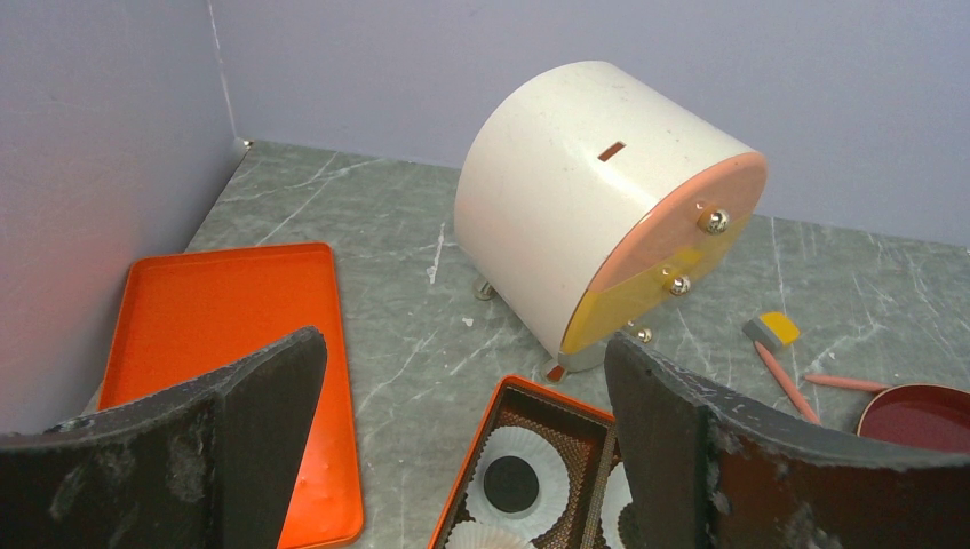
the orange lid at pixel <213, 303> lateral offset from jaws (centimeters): left: 27.4
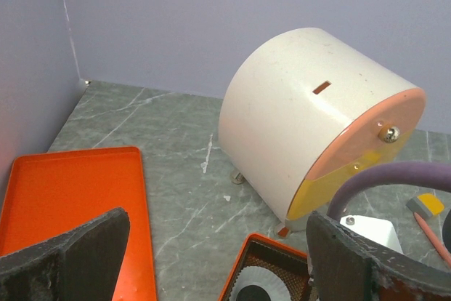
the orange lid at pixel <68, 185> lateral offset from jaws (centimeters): left: 25.7
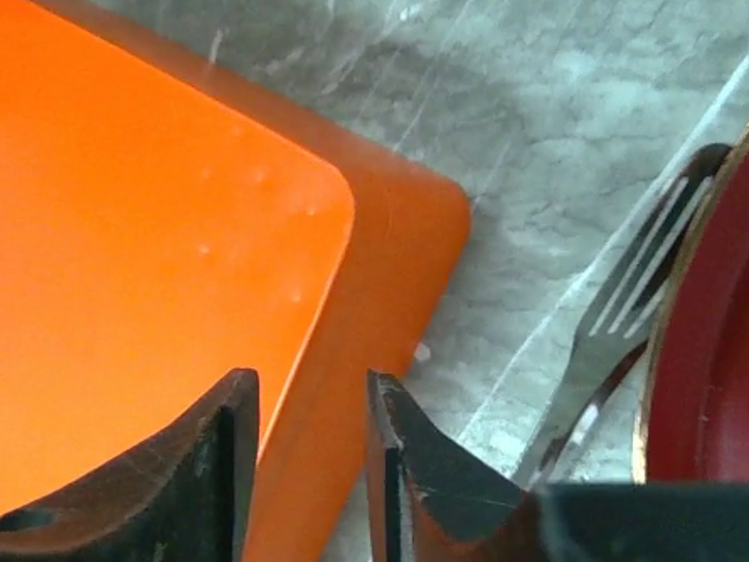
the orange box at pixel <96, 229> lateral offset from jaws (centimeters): left: 7.2
